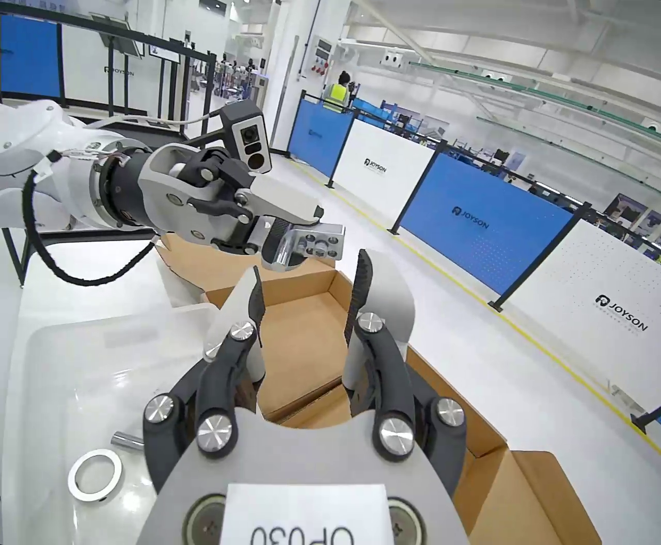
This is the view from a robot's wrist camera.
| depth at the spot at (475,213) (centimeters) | 212.8 |
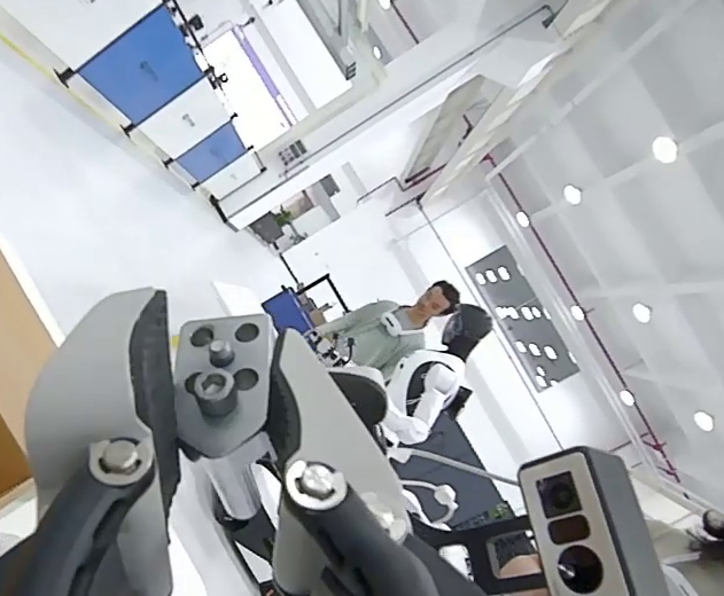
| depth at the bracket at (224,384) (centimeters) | 11.8 |
